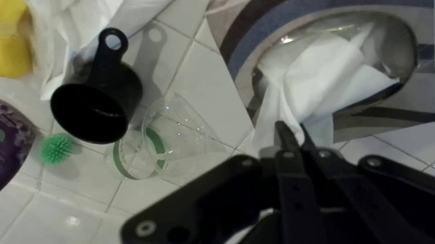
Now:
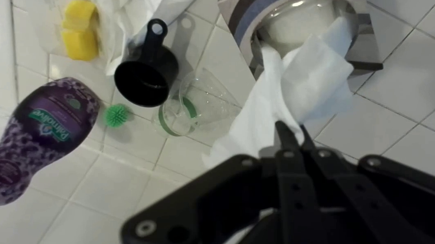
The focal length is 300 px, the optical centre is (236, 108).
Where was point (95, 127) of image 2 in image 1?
[28, 163]
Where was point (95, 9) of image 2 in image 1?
[26, 9]
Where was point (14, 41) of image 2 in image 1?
out of view
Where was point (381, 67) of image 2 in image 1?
[434, 118]
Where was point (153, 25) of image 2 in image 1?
[108, 37]
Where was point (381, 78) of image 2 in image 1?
hidden
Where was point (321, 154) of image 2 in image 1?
on the gripper
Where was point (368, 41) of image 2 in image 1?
[425, 83]
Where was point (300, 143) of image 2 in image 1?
on the gripper
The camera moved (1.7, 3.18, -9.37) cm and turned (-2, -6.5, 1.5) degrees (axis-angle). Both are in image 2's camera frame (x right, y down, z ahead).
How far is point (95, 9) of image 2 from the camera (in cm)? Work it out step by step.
In image 1: (26, 9)
Lens distortion: small
Corrected for the turn = (26, 9) rotated by (2, 6.5, -1.5) degrees = (69, 9)
Parallax in x = 69 − 95 = -26 px
Pixels from centre = 69 − 236 = -167 px
Depth = (focal length × move right − pixels from centre × move ahead) ÷ parallax = (300 × 1.7 − (-167) × (-9.37)) ÷ (-26) = (510 − 1564.79) ÷ (-26) = -1054.79 ÷ (-26) = 40.6 cm
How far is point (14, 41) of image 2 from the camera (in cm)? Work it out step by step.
In image 1: out of view, so can't triangulate
Depth by eye ≈ 47.9 cm
